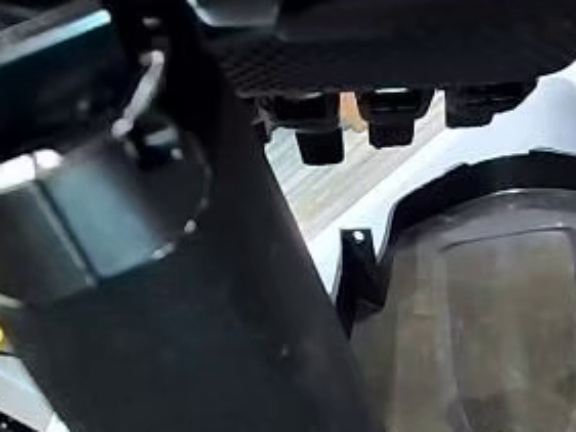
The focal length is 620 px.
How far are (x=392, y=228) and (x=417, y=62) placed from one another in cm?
27.6

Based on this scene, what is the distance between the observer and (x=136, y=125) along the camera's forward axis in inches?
2.14

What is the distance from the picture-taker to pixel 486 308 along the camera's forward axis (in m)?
0.258

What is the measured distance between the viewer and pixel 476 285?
274 millimetres

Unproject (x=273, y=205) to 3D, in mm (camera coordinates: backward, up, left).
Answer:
(-64, 1, 1)

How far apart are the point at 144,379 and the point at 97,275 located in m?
0.011

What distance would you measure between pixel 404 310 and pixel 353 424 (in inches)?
8.83

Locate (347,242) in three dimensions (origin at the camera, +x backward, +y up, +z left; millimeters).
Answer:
(-304, -13, -29)

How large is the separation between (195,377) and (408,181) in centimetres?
34.8

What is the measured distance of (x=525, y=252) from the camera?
27.4cm

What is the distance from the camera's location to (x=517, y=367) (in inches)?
8.82

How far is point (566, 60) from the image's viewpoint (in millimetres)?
65

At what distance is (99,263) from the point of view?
55 mm

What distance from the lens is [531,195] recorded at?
1.012ft

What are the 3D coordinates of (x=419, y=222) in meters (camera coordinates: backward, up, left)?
(-0.341, -0.003, -0.072)

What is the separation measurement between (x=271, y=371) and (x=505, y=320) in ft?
0.685

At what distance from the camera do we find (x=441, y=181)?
33.7 cm

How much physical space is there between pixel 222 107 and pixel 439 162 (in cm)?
34.5
